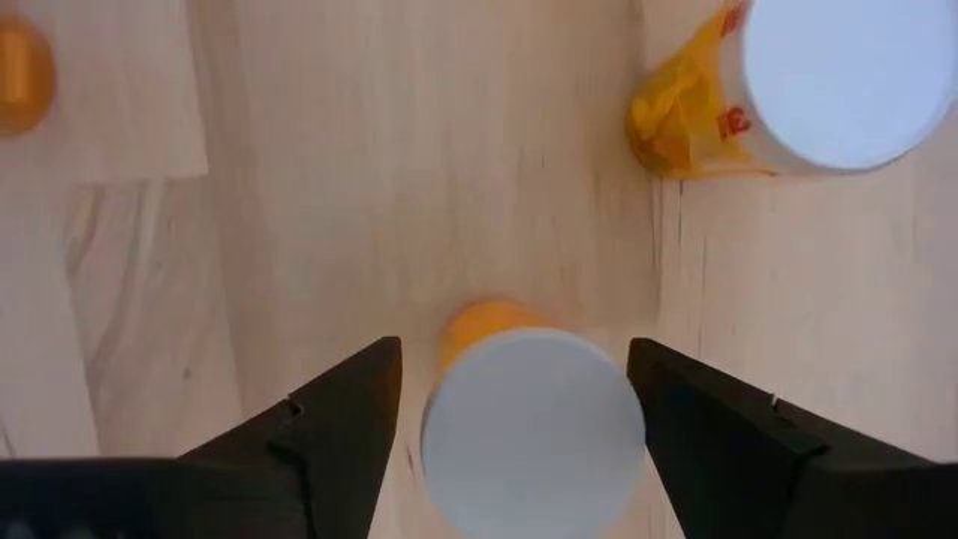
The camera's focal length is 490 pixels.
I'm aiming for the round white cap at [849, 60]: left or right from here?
right
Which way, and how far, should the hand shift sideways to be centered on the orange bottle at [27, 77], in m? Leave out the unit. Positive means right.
-0.14
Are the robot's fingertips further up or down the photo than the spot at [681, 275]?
down
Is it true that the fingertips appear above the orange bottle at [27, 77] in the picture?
no
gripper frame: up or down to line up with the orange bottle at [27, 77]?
up
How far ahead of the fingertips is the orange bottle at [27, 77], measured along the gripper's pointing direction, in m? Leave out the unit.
0.05
